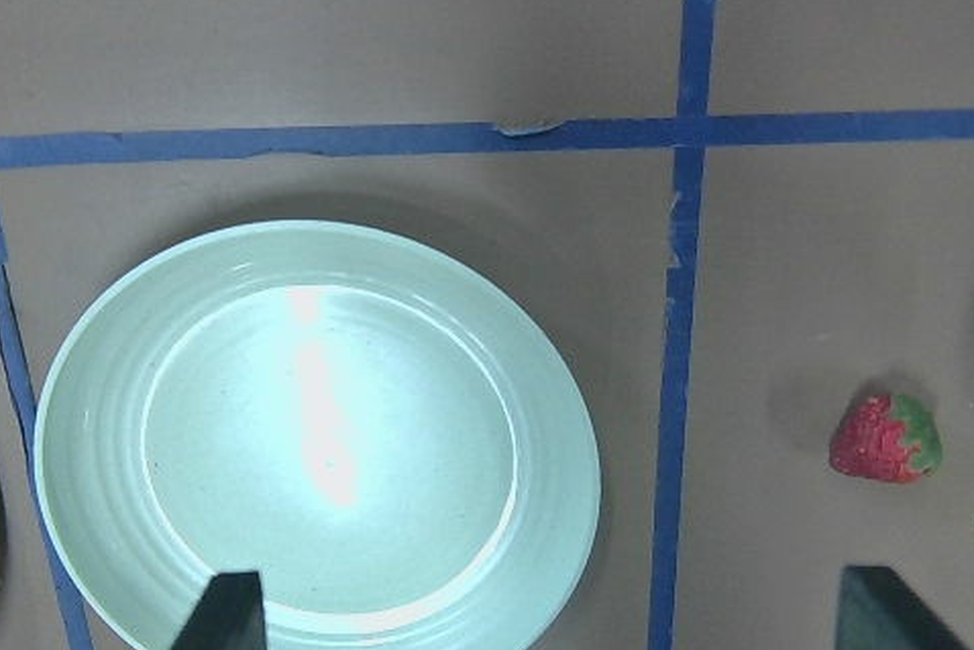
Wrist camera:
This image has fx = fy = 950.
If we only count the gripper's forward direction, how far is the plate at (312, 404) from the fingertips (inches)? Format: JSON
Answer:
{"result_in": 7.1}
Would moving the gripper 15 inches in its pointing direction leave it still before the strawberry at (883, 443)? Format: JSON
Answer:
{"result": false}
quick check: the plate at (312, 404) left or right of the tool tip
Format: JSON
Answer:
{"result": "left"}
